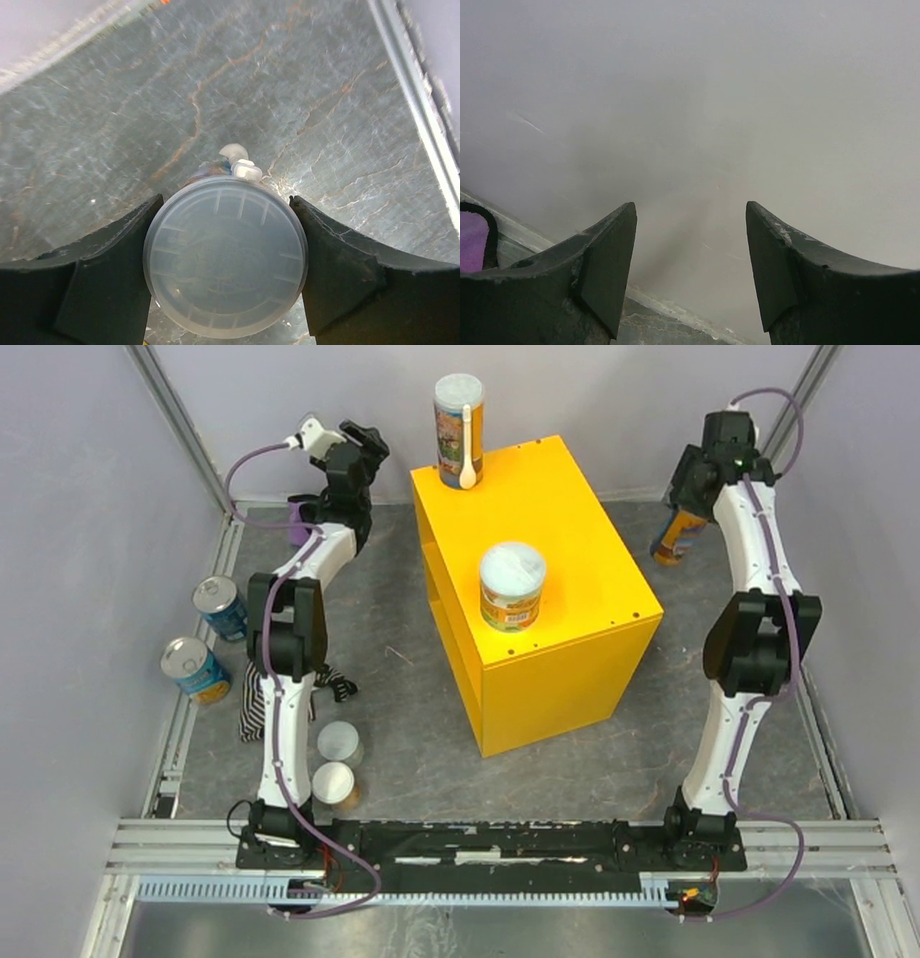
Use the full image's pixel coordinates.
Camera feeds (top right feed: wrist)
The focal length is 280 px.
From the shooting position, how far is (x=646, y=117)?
17.2 centimetres

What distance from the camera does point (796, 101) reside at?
0.150 m

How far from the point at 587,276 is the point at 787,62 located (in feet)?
0.422

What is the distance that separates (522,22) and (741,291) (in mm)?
281

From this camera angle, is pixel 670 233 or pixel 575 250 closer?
pixel 575 250

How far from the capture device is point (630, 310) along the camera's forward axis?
309mm

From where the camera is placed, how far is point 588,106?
0.173m

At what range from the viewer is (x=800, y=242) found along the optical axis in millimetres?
91

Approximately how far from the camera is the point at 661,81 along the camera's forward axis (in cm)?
15.6

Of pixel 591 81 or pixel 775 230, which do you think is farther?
pixel 591 81

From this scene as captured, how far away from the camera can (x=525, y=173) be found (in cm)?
22.2

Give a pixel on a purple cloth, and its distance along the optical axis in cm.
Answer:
[471,241], 23.3 cm

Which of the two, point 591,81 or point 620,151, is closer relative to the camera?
point 591,81

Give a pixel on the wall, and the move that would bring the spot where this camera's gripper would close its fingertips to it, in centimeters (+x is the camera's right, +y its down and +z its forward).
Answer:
(712,94), offset (1.2, -6.3, 0.6)

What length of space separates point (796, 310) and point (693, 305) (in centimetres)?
27.1

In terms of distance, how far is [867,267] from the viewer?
66 mm

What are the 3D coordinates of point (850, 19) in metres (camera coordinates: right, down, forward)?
(0.069, -0.068, 0.123)

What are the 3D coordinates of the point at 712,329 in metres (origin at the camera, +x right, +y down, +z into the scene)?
(0.023, 0.200, 0.353)

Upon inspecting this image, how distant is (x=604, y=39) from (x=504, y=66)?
0.228ft
